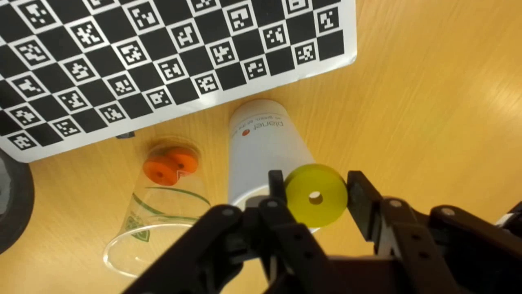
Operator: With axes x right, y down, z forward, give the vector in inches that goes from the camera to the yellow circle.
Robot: (1.2, 1.4, 6.6)
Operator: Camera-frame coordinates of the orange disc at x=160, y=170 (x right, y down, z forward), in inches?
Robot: (-3.8, 0.8, 11.2)
